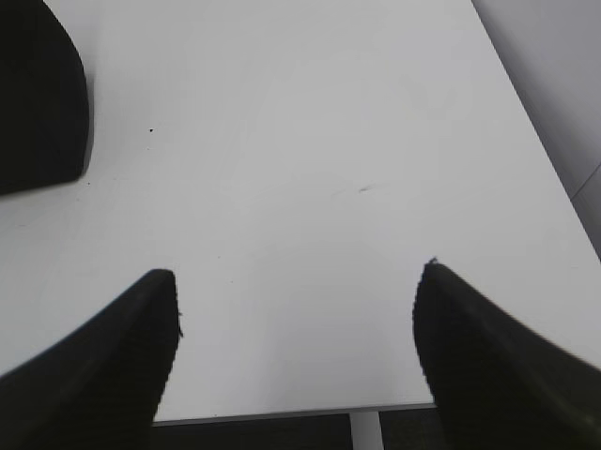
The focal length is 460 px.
Which of the spot @ column 42, row 104 and the spot at pixel column 513, row 38 is at the greater distance from the camera?
the spot at pixel column 513, row 38
Quick check: how far is the spot @ column 42, row 104 from the spot at pixel column 513, row 38?
47.1 cm
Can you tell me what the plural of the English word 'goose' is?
The plural of 'goose' is 'geese'.
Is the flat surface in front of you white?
Yes, the surface is white.
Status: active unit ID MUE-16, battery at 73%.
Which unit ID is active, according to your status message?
The active unit ID is MUE-16.
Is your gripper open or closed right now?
My gripper is open.
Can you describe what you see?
I see a mostly bare white tabletop with a few small dark marks, a black object at the upper left, and two dark gripper fingers at the bottom.
Find the depth of the spot at pixel column 158, row 37.
50.9 cm
From where this photo was taken, how far away is the spot at pixel column 587, row 46?
41.8 cm
